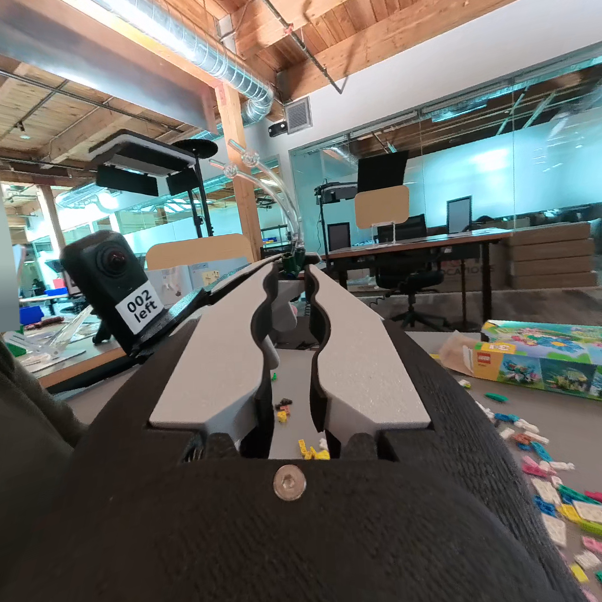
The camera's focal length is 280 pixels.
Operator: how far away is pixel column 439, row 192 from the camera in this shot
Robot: 3.56 metres
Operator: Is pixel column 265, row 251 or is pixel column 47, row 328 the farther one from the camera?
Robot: Pixel column 265, row 251
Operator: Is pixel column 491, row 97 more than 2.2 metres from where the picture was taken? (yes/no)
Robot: Yes
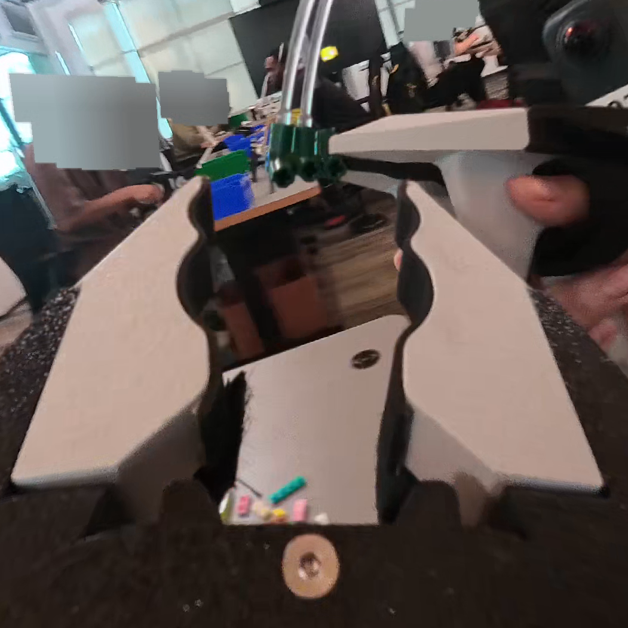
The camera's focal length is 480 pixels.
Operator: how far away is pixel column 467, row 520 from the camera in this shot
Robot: 0.07 metres
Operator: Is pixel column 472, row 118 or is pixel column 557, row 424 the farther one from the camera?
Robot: Pixel column 472, row 118
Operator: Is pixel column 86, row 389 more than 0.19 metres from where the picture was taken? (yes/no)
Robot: No
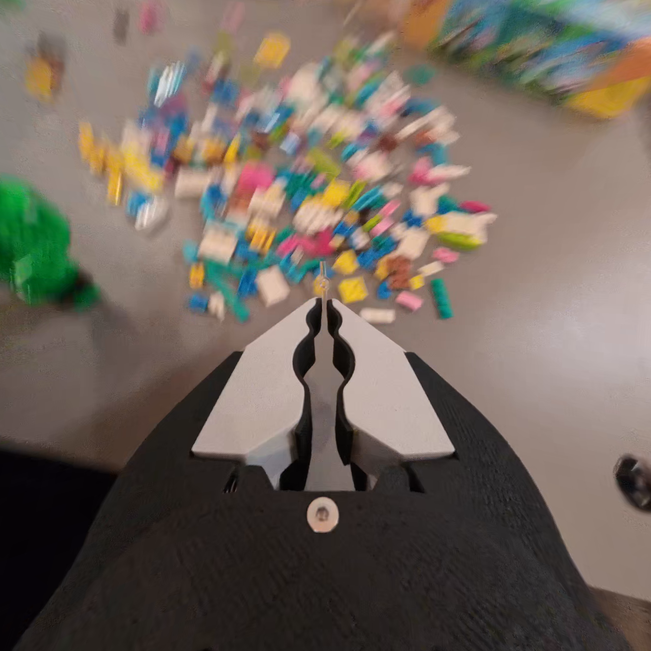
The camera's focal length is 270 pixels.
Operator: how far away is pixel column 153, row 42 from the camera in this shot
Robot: 0.29 metres
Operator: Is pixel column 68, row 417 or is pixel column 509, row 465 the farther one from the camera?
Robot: Pixel column 68, row 417
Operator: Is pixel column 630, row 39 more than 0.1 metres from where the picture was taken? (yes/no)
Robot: Yes
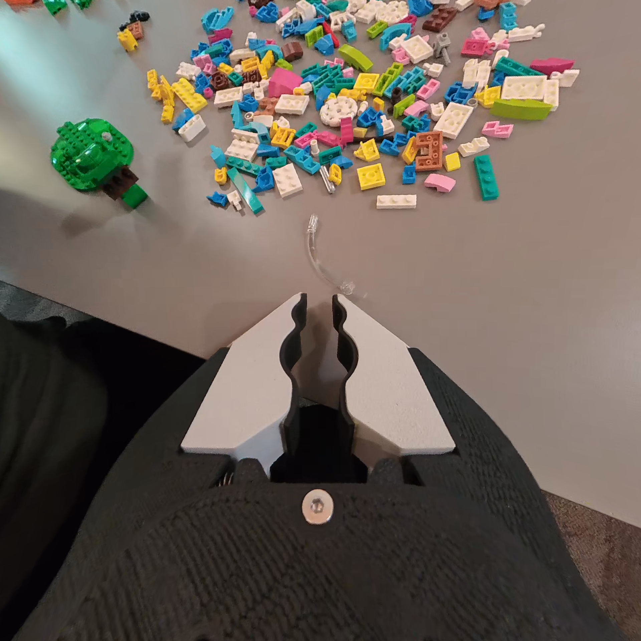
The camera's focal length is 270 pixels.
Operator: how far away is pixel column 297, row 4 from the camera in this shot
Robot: 0.25 metres
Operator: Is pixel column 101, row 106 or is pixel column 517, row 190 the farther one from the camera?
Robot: Pixel column 101, row 106
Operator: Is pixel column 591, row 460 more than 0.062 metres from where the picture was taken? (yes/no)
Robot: Yes
